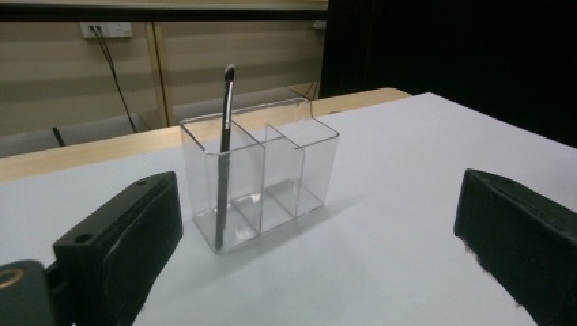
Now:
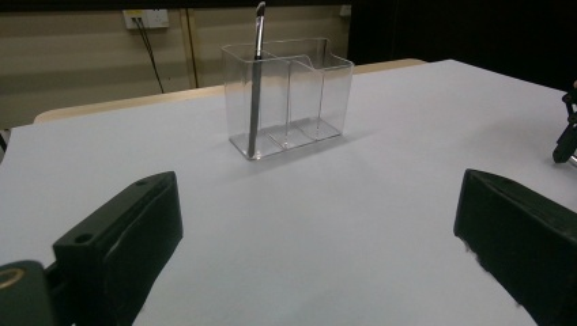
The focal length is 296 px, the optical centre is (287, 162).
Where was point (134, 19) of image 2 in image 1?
[91, 28]
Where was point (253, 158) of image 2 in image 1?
[221, 251]
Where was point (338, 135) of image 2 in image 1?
[320, 206]
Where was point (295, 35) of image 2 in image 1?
[269, 47]
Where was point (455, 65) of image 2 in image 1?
[436, 101]
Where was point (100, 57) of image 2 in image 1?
[51, 68]
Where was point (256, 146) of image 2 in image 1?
[224, 236]
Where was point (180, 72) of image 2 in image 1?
[145, 84]
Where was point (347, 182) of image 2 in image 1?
[333, 284]
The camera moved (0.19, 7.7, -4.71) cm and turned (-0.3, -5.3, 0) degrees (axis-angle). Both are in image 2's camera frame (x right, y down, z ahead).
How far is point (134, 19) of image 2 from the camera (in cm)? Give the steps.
Match in image 1: (91, 28)
Lens distortion: small
With the camera's turn undone = (91, 28) rotated by (0.3, 5.3, 0) degrees = (128, 33)
Disparity in y = 33 - 19 = 14 px
Pixels from centre = 33 - 162 = -129 px
Depth = (focal length × move down - pixels from centre × move ahead) / disparity = (296 × 7.7 - (-129) × (-4.71)) / 14 = (2279.2 - 607.59) / 14 = 1671.61 / 14 = 119.4 cm
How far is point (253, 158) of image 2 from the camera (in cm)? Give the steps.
Match in image 1: (221, 251)
Lens distortion: small
With the camera's turn undone = (221, 251) rotated by (0.3, 5.3, 0) degrees = (249, 248)
Disparity in y = 248 - 158 = 90 px
Pixels from centre = 248 - 162 = 86 px
Depth = (focal length × move down - pixels from centre × move ahead) / disparity = (296 × 7.7 - 86 × (-4.71)) / 90 = (2279.2 - (-405.06)) / 90 = 2684.26 / 90 = 29.8 cm
